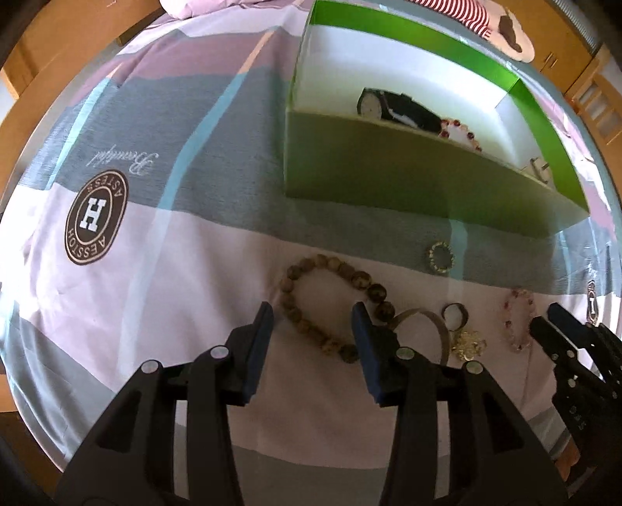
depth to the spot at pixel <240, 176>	14.5 centimeters
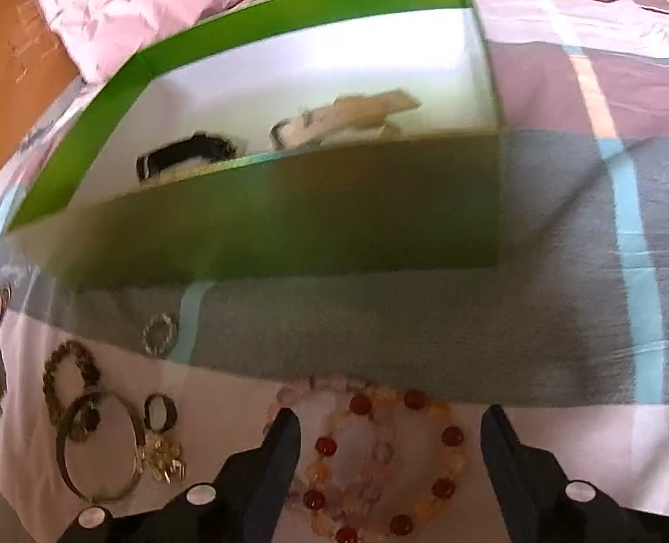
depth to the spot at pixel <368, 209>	13.9 centimeters
